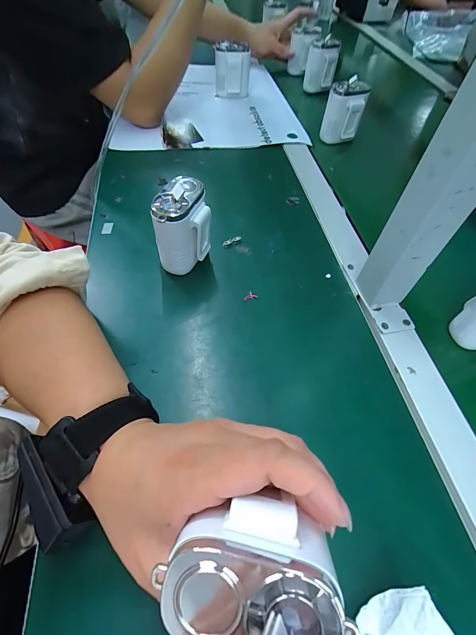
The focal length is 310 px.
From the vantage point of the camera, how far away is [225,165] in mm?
482

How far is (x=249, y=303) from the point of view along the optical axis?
33.0 centimetres

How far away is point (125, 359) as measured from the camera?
11.29 inches

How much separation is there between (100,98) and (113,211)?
24.4 cm

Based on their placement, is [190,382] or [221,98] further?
[221,98]

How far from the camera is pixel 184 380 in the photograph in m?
0.279

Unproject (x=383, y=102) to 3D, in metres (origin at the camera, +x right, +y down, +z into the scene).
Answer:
(0.503, -0.746, 1.065)

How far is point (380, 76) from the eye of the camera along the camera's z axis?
99.3 centimetres

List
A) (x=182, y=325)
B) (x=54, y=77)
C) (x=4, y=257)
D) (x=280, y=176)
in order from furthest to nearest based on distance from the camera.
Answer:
(x=54, y=77)
(x=280, y=176)
(x=182, y=325)
(x=4, y=257)

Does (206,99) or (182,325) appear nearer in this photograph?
(182,325)

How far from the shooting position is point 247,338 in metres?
0.305

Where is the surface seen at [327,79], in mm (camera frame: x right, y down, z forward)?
(188, -499, 645)

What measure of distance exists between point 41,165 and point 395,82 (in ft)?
3.608

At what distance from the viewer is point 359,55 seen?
42.69 inches

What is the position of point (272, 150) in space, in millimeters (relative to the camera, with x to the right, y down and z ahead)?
(59, -282, 519)

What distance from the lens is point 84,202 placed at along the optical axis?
0.664 meters

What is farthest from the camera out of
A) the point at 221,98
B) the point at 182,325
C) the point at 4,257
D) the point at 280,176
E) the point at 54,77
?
the point at 221,98

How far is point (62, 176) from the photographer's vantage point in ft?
2.149

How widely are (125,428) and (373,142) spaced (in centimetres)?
138.3

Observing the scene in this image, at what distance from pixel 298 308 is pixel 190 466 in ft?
0.756

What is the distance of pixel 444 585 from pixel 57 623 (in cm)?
25.8

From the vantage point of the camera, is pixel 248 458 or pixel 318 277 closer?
pixel 248 458

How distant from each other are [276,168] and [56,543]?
50.8 centimetres
